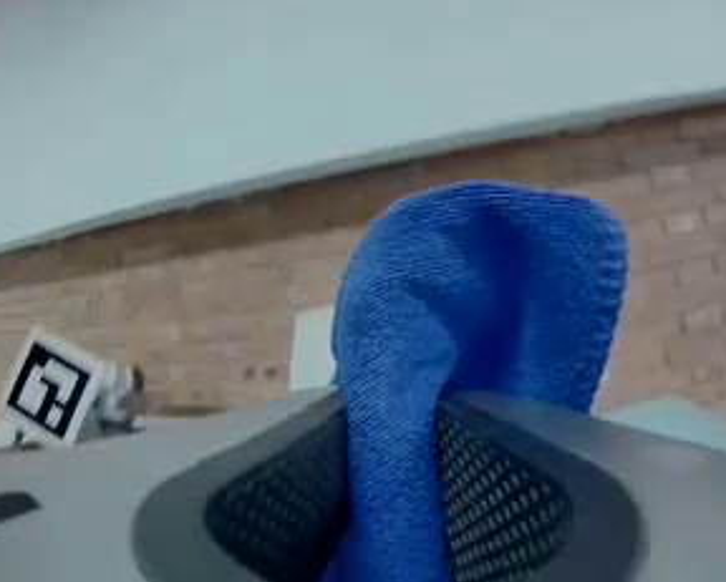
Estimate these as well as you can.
Q: Does point x=470, y=404 or point x=518, y=124 sit farther from the camera?
A: Point x=518, y=124.
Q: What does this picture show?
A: A blue cloth is held between the dark, textured fingers of a gripper, with a brick wall, a pale surface above it and a black-and-white square marker in the background.
Q: From the camera, how far is the blue cloth at x=467, y=308?
A: About 0.105 m.
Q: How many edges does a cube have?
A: A cube has twelve edges.
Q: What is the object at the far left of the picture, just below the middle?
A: It is a white square marker with a black pattern on it.
